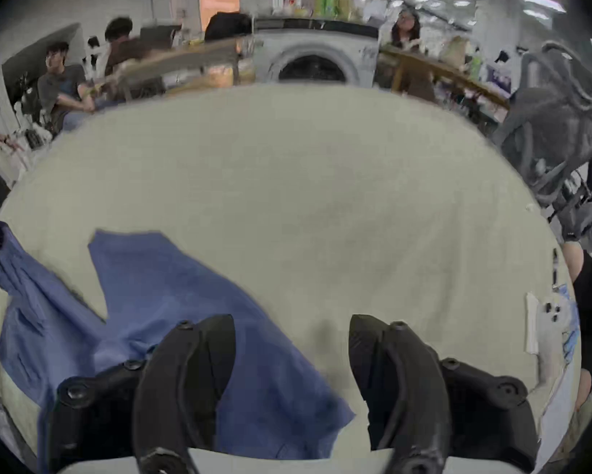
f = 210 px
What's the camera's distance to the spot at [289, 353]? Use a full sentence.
The distance between the lens and the spot at [289, 353] is 12.7 centimetres.
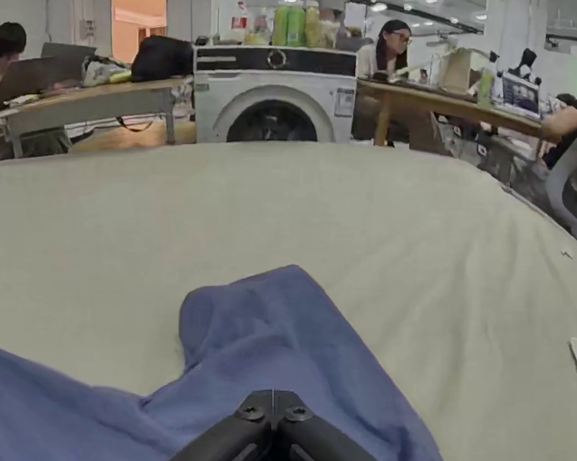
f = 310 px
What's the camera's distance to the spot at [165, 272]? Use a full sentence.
The distance between the lens and the spot at [165, 272] is 31.6 centimetres.
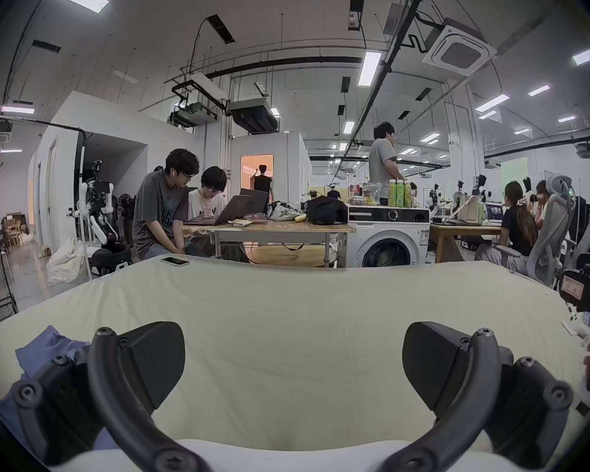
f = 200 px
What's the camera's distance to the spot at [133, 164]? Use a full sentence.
The distance between the lens and the spot at [133, 164] is 352.6 centimetres.
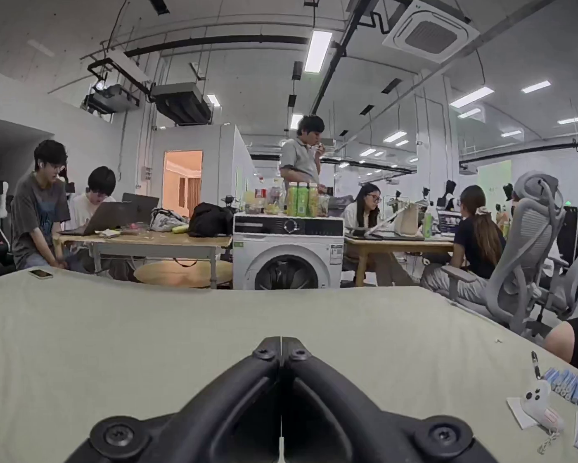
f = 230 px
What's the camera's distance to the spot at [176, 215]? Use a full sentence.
The distance between the lens and the spot at [176, 215] is 125.5 centimetres.
